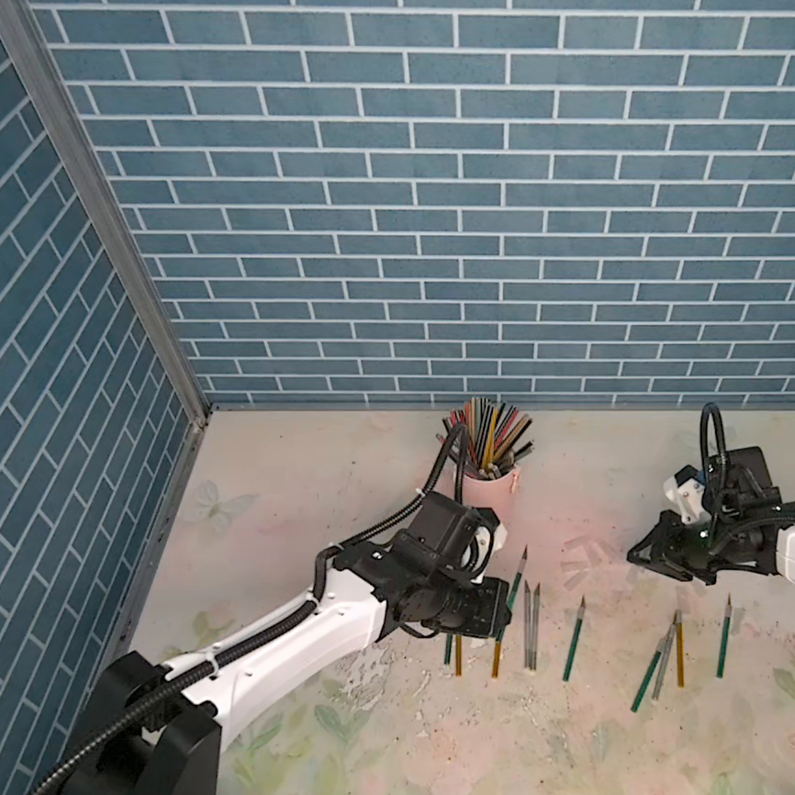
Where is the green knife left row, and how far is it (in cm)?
(572, 663), 92.5 cm
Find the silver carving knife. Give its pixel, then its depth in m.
(660, 663), 0.925 m
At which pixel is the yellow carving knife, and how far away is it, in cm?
(677, 620), 96.7 cm
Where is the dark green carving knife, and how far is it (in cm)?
(653, 663), 92.5 cm
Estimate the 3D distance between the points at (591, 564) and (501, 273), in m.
0.471
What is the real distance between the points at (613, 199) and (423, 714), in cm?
75.5
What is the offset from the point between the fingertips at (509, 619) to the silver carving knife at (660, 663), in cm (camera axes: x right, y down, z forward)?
20.9, 8.0, 8.8
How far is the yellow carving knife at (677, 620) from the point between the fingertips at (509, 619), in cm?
27.7
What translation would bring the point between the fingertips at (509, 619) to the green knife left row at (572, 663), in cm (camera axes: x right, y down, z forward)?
8.8, 8.0, 8.9
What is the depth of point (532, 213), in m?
0.982
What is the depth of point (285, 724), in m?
0.871
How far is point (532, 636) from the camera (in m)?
0.952
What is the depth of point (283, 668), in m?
0.500
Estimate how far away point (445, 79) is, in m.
0.839
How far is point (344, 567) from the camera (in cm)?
59.9
